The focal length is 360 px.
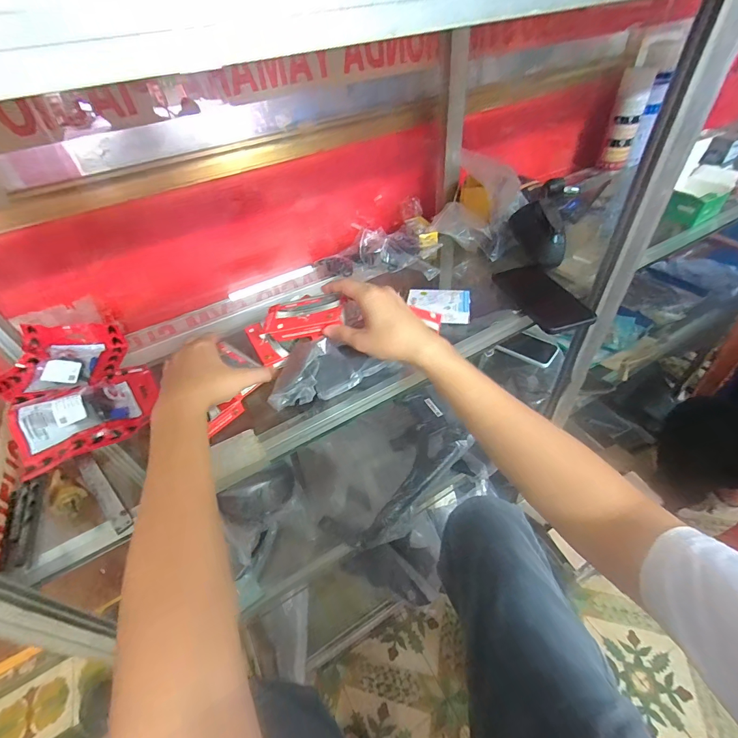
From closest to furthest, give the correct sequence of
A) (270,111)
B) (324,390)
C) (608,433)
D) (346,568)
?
(324,390), (270,111), (346,568), (608,433)

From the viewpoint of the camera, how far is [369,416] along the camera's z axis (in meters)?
0.860

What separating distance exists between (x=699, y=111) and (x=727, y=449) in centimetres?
101.3

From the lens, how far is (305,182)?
752 millimetres

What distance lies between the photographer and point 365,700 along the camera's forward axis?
2.833ft

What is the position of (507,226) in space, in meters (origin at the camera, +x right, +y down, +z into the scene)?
(0.249, -0.256, 0.654)

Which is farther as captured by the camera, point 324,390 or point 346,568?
point 346,568

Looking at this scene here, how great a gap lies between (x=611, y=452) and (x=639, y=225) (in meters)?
0.916

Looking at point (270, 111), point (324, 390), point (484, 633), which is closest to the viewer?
point (324, 390)

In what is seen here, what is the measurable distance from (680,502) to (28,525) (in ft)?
5.009

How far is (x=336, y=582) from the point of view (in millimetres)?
986

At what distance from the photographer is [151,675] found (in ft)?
0.732

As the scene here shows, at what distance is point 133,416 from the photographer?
1.546 feet

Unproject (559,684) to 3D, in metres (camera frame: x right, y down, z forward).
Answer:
(0.234, 0.390, 0.449)

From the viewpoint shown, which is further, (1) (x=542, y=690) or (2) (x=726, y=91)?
(2) (x=726, y=91)

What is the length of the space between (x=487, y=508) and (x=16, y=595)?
561mm

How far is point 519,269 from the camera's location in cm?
62.1

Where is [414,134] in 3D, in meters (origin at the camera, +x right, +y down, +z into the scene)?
(0.086, -0.443, 0.687)

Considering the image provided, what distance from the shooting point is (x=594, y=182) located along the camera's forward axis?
811 millimetres

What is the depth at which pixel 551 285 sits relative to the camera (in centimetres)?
58.4

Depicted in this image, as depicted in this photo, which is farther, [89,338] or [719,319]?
[719,319]

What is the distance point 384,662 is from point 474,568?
595mm

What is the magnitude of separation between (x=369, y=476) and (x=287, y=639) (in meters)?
0.469
